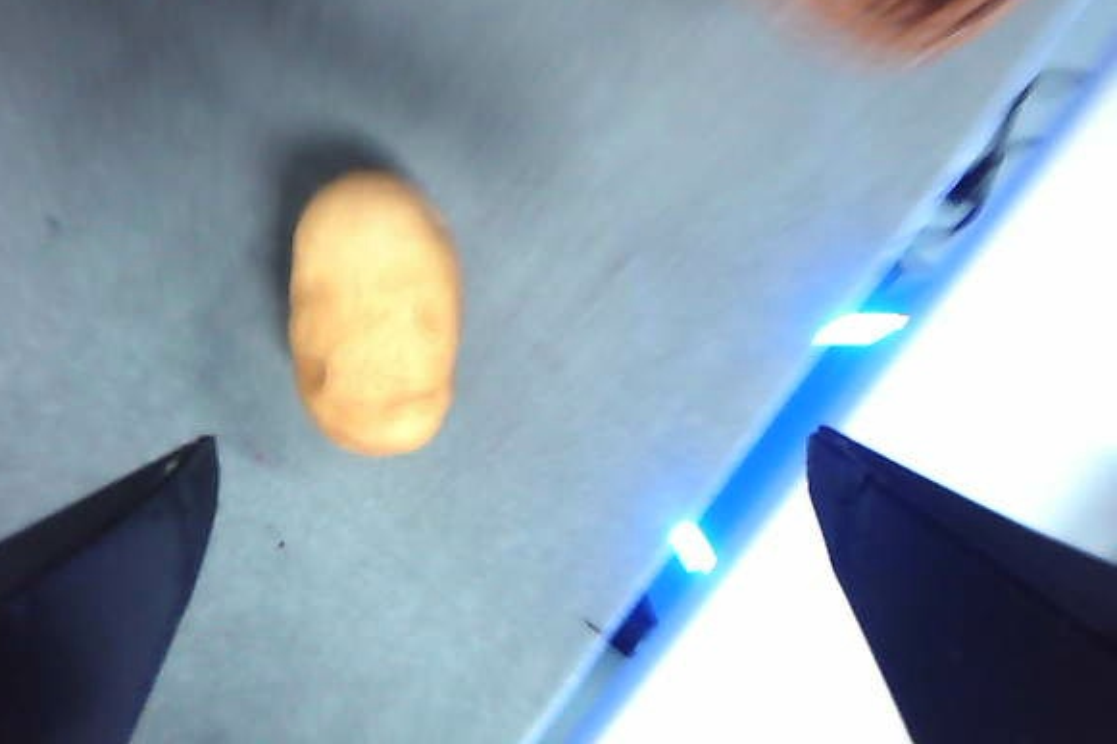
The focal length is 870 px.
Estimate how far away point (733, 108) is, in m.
0.358
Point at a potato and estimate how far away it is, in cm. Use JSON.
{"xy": [372, 312], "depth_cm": 29.1}
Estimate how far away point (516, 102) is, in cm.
35.0
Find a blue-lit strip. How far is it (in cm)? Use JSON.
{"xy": [791, 437], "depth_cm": 35.8}
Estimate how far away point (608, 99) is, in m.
0.353
